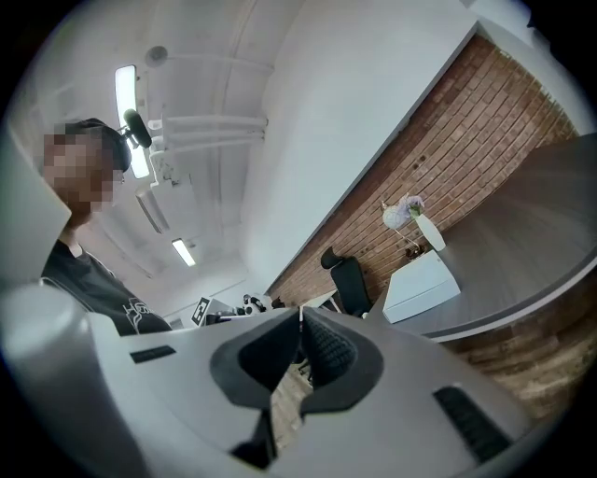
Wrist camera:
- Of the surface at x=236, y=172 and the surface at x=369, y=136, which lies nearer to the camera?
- The surface at x=369, y=136, it seems.
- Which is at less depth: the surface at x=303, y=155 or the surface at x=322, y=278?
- The closer one is the surface at x=303, y=155.
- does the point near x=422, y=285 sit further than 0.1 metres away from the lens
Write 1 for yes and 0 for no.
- 1
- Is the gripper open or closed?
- The gripper's jaws look nearly closed, with their tips close together.
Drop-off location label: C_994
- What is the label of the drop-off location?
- C_994
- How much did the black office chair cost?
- The photo can't show that.
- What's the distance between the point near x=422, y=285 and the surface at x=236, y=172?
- Around 2.83 metres, point to point.
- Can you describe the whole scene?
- A fisheye view from a gripper shows an indoor room with a brick wall, a white ceiling with pipes and bright lights, and a dark chair. On the right is a grey counter with a white box and flowers on it. A person in a dark shirt, with their face blurred, is on the left.
